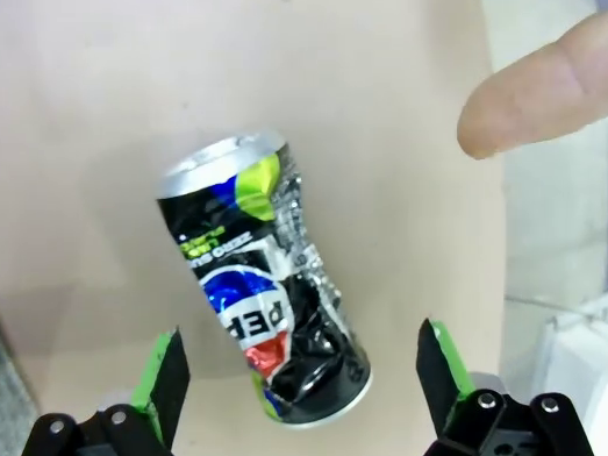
Q: Depth estimate for the spot at pixel (x=266, y=335), please.
Options: 14.6 cm | 23.7 cm
A: 14.6 cm
Q: the depth at the spot at pixel (x=276, y=343)?
Options: 39.0 cm | 14.6 cm | 23.9 cm
A: 14.6 cm
Q: Report the depth value at the spot at pixel (x=61, y=442).
Options: 4.8 cm | 7.9 cm | 13.0 cm
A: 7.9 cm
Q: What's the distance to the spot at pixel (x=56, y=291) from the camera position?
Options: 27.0 cm | 11.6 cm | 17.7 cm
A: 17.7 cm
Q: I'm trying to figure out if the spot at pixel (x=376, y=446) or the spot at pixel (x=364, y=270) is closer to the camera. Which?
Options: the spot at pixel (x=364, y=270) | the spot at pixel (x=376, y=446)
A: the spot at pixel (x=364, y=270)
Q: How far away does the spot at pixel (x=177, y=222) sit from the point where this was shot?
Options: 13.4 cm | 1.9 cm | 3.6 cm | 7.0 cm
A: 13.4 cm
Q: How far are the spot at pixel (x=364, y=270) and the spot at pixel (x=376, y=446) from each other?
Options: 11.4 cm | 72.6 cm | 39.2 cm | 21.1 cm
A: 11.4 cm
